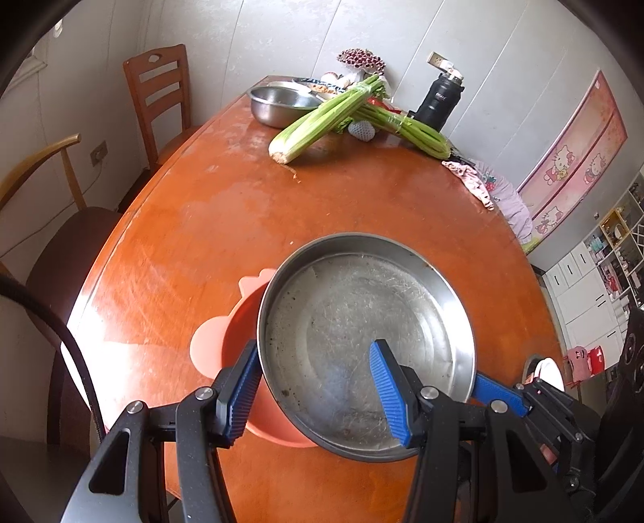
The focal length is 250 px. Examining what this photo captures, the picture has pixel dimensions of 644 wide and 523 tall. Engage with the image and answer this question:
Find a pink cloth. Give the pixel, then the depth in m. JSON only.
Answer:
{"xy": [471, 180], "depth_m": 0.572}

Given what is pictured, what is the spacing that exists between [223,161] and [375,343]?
350mm

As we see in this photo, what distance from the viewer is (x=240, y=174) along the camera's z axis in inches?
12.59

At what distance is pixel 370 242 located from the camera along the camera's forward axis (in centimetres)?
16.3

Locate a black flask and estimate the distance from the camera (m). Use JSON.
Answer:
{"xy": [438, 101], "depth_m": 0.548}

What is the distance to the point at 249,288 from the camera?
0.19m

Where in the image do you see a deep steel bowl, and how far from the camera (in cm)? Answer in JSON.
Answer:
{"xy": [277, 107], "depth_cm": 37.3}

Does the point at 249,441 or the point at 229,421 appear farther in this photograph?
the point at 249,441

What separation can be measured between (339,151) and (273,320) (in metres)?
0.42

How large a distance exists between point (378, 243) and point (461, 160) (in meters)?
0.70

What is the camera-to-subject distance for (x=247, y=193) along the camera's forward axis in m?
0.30

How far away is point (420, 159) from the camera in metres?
0.57

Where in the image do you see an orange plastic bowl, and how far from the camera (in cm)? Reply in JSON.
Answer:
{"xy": [237, 329], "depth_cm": 17.8}

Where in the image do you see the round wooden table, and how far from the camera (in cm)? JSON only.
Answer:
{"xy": [201, 226], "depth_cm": 25.3}

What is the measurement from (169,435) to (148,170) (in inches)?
62.22

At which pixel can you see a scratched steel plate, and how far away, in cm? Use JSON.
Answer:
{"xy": [354, 333], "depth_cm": 14.5}

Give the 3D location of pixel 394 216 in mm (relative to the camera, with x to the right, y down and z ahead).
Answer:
(118, -102, 368)

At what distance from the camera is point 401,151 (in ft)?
1.82

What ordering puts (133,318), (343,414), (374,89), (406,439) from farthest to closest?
(374,89)
(133,318)
(343,414)
(406,439)

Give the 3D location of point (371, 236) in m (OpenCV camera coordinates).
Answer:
(0.035, -0.030, 0.161)

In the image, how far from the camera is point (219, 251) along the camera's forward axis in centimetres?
24.2

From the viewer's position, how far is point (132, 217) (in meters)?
0.23

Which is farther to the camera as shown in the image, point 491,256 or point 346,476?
point 491,256
